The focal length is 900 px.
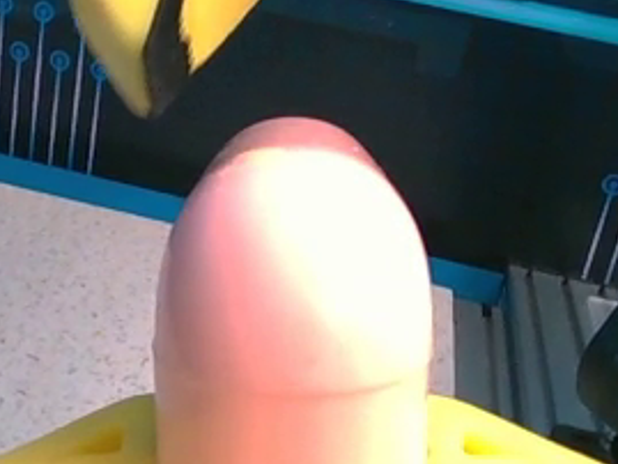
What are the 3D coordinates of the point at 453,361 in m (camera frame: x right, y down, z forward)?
(0.095, 0.085, 0.610)

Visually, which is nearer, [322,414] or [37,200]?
[322,414]

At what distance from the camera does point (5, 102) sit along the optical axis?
76.2cm

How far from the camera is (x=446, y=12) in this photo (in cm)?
67.3

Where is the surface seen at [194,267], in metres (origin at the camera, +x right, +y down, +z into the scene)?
(-0.008, 0.002, 0.064)

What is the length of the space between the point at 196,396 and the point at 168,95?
74 mm

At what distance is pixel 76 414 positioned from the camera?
49.5 cm

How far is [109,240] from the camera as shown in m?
0.667

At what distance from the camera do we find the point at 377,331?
6.1cm

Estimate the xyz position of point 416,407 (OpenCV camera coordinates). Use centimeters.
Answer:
(0.8, 1.2, 6.6)

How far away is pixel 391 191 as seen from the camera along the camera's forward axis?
0.229 feet

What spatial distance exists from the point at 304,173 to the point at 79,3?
0.078 m

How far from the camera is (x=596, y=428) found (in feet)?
1.874

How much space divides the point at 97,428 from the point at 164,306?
0.069 ft

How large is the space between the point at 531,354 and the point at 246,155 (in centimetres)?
59.8

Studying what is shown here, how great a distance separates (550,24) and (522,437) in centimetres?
63.1

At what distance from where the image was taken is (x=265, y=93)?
722mm

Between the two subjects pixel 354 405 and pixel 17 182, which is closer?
pixel 354 405

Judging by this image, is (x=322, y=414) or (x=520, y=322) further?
(x=520, y=322)

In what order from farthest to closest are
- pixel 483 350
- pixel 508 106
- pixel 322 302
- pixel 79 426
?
1. pixel 508 106
2. pixel 483 350
3. pixel 79 426
4. pixel 322 302

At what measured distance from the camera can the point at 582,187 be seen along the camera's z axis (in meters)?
0.713

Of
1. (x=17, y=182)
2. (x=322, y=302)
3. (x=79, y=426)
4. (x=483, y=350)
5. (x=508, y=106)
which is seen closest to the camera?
(x=322, y=302)

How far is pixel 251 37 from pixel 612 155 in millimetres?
297
